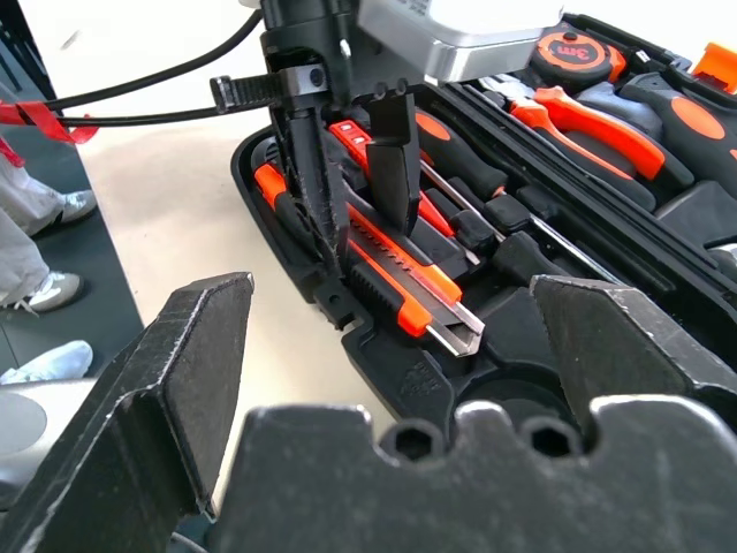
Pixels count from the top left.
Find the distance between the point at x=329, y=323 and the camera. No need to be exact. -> Approx. 213 millimeters
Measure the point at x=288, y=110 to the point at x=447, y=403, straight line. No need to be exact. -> Approx. 123 millimeters
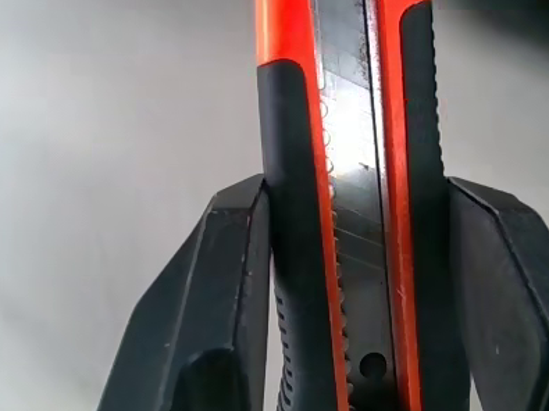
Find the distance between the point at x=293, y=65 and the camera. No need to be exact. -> Approx. 90 millimeters
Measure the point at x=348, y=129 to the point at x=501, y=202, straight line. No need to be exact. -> Approx. 28 millimeters
